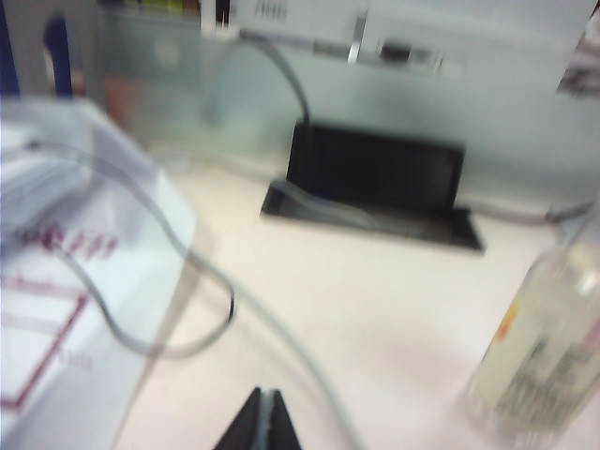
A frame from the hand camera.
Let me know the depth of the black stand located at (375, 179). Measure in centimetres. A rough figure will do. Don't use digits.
Fifty-seven centimetres
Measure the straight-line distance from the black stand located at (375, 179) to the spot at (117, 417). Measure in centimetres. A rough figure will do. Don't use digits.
Forty-one centimetres
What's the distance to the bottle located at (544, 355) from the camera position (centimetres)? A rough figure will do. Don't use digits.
Twenty-four centimetres
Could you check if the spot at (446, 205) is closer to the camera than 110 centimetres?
Yes
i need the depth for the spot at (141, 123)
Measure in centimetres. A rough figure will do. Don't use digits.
Sixty-one centimetres
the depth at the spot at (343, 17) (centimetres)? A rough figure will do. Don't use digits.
Sixty-eight centimetres
